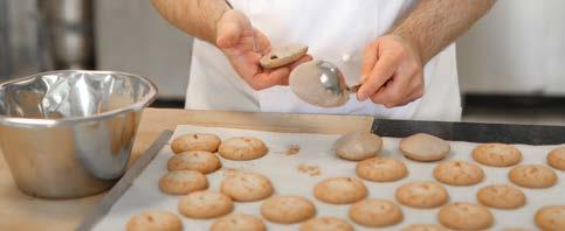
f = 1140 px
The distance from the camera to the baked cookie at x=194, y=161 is 4.6 feet.
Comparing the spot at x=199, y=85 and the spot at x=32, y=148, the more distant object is the spot at x=199, y=85.
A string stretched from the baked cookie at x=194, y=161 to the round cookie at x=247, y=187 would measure 0.3 feet.
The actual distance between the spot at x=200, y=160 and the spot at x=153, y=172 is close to 0.2 feet.
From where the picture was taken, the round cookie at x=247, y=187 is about 4.4 feet away.
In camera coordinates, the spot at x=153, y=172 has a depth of 4.6 feet.
